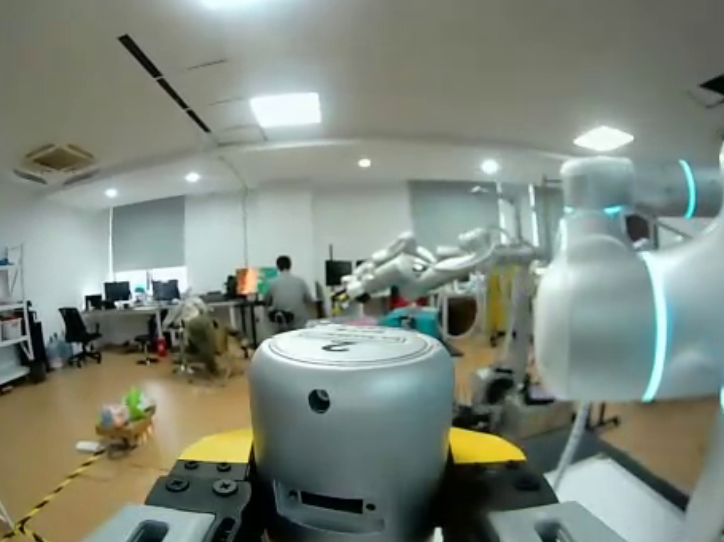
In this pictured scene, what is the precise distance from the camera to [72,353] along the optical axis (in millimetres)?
3487

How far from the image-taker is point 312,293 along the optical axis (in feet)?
15.451

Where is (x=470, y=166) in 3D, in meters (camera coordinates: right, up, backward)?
(1.526, 1.496, -4.445)

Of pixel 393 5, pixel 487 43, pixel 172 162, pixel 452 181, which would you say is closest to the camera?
pixel 393 5

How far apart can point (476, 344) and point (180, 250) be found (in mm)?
4435

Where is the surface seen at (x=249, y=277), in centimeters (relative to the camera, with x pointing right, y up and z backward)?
(-156.4, -8.0, -449.8)

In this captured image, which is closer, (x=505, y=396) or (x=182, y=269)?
(x=505, y=396)

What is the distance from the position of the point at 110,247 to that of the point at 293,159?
3.478 meters

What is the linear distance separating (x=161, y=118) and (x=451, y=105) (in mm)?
2735

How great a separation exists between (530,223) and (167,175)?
17.434ft

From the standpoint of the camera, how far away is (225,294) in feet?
14.785

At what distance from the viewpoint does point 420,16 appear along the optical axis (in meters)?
1.620

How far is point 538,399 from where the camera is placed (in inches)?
66.41

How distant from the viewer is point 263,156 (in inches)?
147.44

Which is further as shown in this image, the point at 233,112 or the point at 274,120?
the point at 274,120

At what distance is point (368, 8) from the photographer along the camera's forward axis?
155.0cm

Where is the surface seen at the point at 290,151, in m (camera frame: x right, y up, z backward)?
(-0.832, 1.406, -3.724)

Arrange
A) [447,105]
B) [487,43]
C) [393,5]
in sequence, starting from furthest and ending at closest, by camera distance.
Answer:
1. [447,105]
2. [487,43]
3. [393,5]

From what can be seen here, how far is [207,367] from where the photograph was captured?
3279 mm

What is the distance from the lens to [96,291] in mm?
4283

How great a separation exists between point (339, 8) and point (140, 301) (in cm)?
474.6

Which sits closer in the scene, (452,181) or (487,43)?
(487,43)

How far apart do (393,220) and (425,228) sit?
493 millimetres
